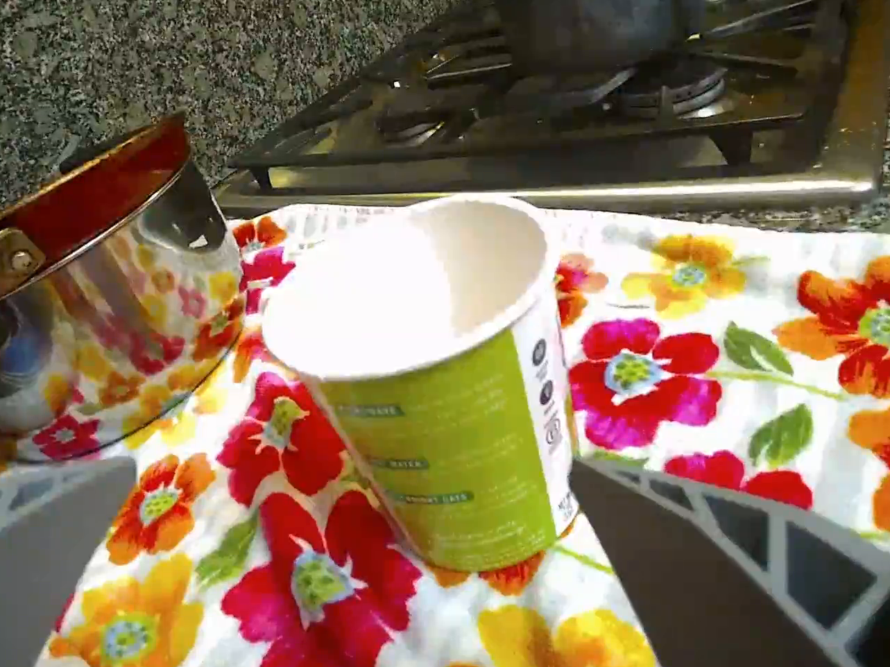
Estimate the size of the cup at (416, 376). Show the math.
True size ≈ 11.4 cm
Endpoints: (402, 208), (433, 564)
Size in the image = √((433 - 402)² + (564 - 208)²) = 357 px
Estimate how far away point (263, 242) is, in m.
0.479
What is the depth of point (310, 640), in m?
0.207
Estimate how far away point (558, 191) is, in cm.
38.5
